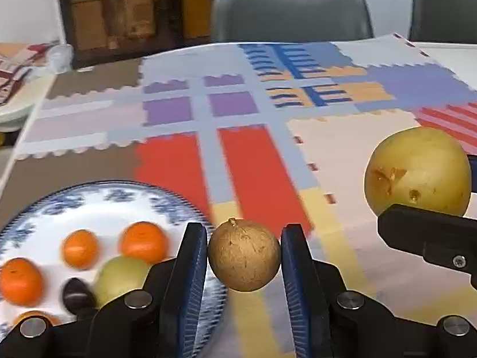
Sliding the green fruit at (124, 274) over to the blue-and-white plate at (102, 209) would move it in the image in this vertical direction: up.
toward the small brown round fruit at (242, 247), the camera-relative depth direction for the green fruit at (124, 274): closer
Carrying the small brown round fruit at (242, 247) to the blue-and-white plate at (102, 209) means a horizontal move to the left in the frame.
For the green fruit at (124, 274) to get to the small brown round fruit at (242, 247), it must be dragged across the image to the right.
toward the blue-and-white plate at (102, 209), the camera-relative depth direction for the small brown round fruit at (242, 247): farther
